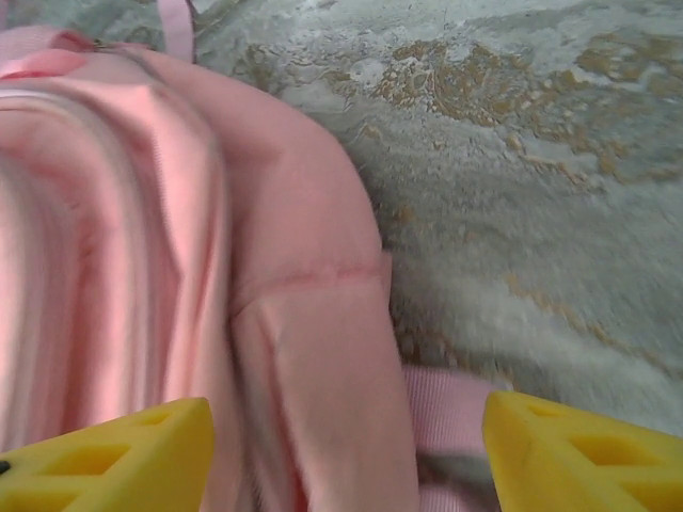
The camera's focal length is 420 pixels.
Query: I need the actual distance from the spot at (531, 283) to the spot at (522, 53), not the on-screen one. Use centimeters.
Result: Roughly 7.9 centimetres
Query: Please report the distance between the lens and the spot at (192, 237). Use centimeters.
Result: Roughly 11.9 centimetres
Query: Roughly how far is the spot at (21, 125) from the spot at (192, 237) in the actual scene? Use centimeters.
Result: Roughly 8.4 centimetres
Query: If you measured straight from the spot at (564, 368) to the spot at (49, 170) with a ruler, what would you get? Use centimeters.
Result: Roughly 17.6 centimetres
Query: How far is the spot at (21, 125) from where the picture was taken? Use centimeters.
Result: Roughly 14.4 centimetres
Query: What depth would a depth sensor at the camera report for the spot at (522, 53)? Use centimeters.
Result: Roughly 14.3 centimetres
